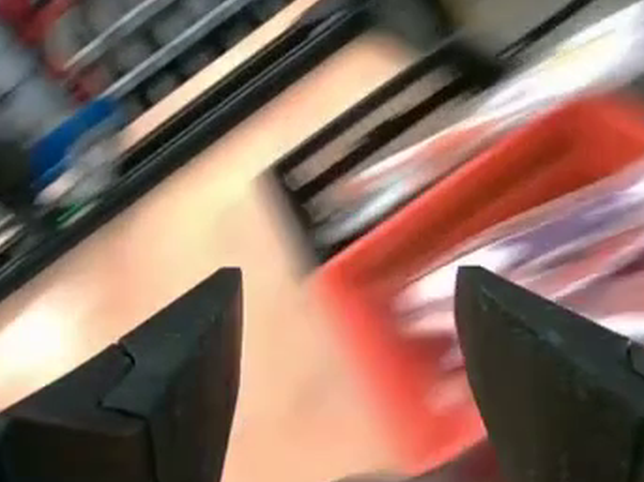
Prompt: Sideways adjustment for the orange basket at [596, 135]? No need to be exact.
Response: 5 inches to the right.

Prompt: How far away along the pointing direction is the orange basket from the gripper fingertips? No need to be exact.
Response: Approx. 6 inches.

